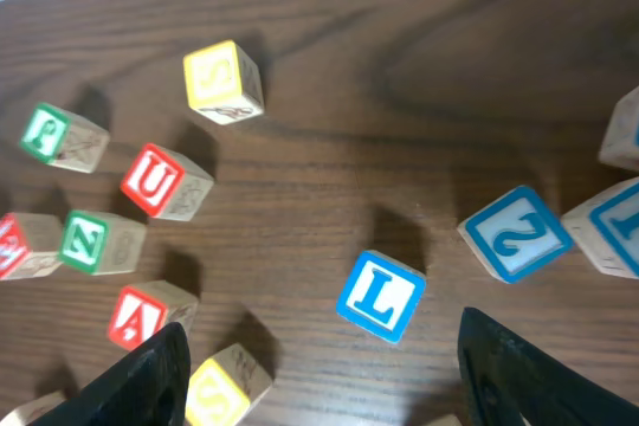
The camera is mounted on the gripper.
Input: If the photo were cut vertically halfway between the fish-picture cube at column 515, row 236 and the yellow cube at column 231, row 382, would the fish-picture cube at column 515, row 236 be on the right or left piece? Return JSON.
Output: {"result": "right"}
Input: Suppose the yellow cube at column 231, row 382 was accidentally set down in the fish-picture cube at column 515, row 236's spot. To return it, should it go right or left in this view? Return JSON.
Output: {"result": "left"}
